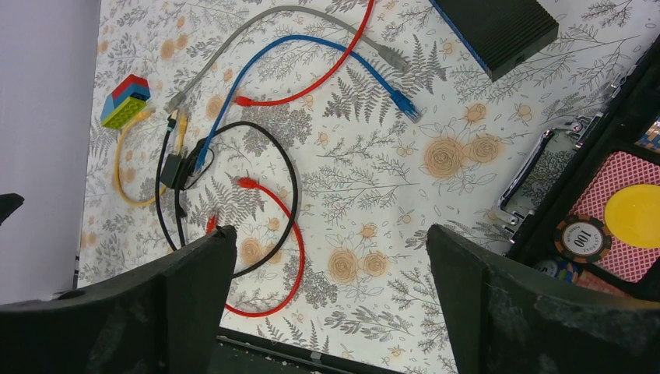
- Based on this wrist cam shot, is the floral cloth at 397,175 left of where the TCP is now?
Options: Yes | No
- No
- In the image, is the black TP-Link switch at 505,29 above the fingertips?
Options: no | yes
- yes
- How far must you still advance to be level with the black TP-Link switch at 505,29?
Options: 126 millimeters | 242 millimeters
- 242 millimeters
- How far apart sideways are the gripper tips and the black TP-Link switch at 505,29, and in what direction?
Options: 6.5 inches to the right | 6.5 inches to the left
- 6.5 inches to the right
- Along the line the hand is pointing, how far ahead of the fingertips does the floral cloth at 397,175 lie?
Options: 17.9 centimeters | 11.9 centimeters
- 17.9 centimeters
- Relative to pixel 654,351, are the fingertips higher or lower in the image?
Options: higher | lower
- higher
